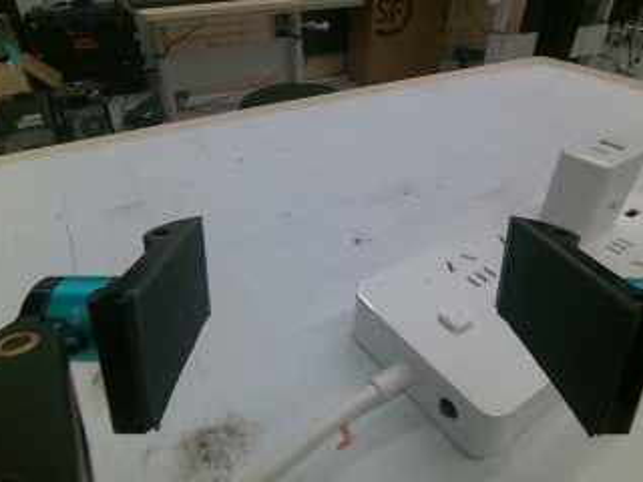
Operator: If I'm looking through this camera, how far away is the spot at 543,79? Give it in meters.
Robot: 0.590 m
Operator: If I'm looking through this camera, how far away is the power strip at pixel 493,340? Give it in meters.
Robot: 0.187 m
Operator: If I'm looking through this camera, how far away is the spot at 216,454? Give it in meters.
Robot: 0.177 m
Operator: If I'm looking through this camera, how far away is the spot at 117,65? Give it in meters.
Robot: 2.511 m
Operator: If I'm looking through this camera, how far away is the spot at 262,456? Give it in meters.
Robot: 0.176 m
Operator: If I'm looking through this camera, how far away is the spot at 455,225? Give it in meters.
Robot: 0.308 m
